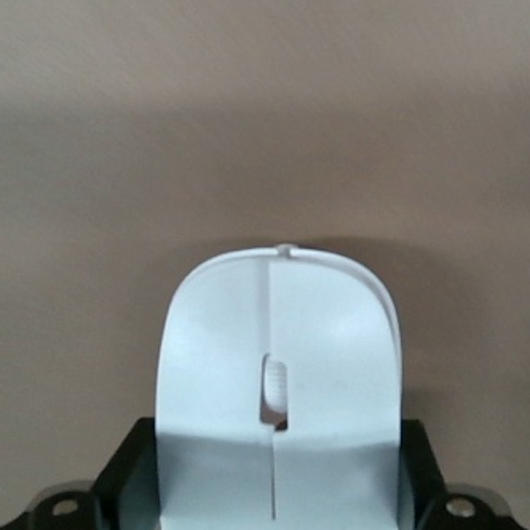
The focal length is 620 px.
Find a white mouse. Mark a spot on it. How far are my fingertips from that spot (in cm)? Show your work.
Where the fingertips would meet: at (279, 472), depth ~ 16.4 cm
White mouse: at (278, 374), depth ~ 13.7 cm
Ahead = object depth - fingertip depth = 13.7 - 16.4 = -2.7 cm
Right of the fingertips ~ 0.2 cm
Down from the fingertips ~ -3.2 cm
Total distance = sqrt(ahead**2 + right**2 + down**2) = sqrt((-2.7)**2 + 0.2**2 + (-3.2)**2) = 4.2 cm
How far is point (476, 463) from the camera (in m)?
0.172
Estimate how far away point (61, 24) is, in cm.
15.1
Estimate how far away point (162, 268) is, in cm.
16.5
